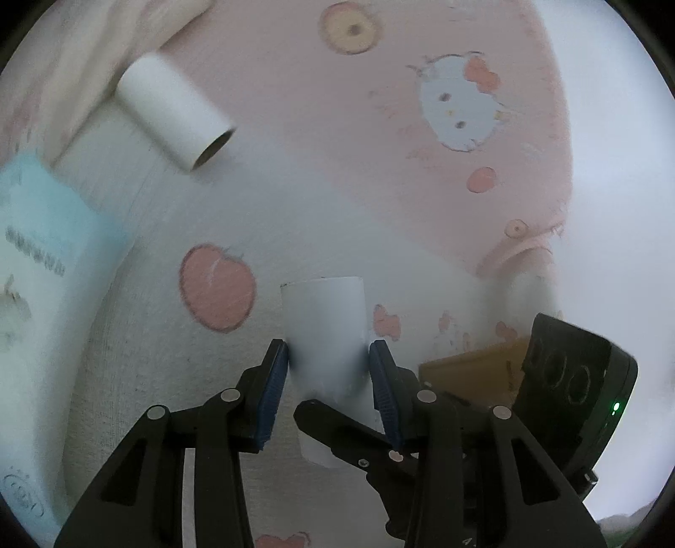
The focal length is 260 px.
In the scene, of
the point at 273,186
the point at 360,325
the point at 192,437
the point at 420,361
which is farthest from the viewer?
the point at 420,361

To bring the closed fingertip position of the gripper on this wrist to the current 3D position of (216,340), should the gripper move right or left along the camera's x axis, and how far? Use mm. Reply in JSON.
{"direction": "left", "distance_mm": 71}

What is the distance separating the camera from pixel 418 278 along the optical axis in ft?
1.23

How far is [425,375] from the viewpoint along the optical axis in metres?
0.31

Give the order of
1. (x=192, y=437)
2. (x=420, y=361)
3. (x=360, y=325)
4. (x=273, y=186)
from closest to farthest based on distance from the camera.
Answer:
(x=192, y=437), (x=360, y=325), (x=273, y=186), (x=420, y=361)

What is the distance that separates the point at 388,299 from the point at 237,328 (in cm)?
19.0

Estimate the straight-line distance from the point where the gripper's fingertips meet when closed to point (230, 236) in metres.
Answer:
0.10

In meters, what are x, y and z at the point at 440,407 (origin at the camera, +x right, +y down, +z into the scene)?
(0.034, 0.041, 0.072)

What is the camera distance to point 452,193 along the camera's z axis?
407 millimetres

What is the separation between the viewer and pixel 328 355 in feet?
0.36

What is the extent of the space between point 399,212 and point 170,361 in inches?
13.64

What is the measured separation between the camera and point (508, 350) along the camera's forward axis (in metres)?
0.24

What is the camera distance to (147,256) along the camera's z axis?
120 mm

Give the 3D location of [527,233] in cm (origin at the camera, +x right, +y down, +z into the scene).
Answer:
(48.3, -11.9, 50.9)

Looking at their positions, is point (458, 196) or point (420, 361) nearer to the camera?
point (420, 361)

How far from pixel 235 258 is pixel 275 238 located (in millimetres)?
43

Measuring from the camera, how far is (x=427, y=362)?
0.32 m

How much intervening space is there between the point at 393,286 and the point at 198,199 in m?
0.24

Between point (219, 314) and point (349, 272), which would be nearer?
point (219, 314)

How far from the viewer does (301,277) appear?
0.21m

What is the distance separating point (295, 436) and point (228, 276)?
12.2 centimetres

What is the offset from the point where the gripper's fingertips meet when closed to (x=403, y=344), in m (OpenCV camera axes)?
(0.083, 0.042, 0.166)

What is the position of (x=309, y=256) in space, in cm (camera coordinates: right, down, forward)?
(-2.1, -2.1, 22.2)

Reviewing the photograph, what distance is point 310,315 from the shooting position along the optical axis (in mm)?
110

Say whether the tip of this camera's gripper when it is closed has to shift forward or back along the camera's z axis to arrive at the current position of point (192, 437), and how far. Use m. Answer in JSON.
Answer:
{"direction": "back", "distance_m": 0.067}

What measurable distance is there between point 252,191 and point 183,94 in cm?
9.8
